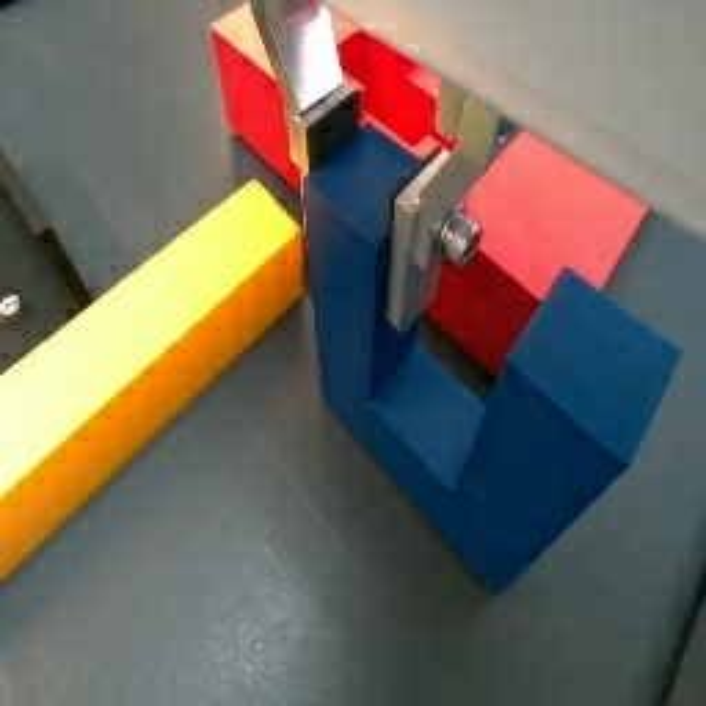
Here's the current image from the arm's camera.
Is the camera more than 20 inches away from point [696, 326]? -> nope
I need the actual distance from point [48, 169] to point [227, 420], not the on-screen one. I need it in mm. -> around 189 millimetres
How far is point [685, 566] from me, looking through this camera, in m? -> around 0.181 metres
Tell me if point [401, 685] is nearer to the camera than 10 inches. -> yep
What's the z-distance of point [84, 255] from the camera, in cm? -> around 24.5 centimetres
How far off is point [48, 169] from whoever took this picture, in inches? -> around 10.8 inches
